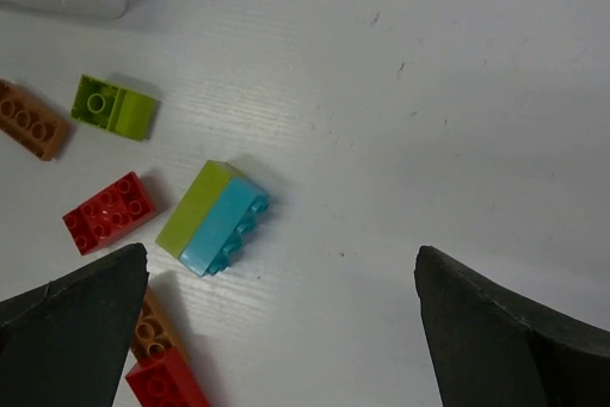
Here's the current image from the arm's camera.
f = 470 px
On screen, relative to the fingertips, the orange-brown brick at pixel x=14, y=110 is higher.
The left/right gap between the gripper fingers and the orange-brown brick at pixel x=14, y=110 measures 20.2 centimeters to the left.
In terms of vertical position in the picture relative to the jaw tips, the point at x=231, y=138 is further up.
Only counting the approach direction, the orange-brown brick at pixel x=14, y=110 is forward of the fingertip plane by 18.4 centimeters.
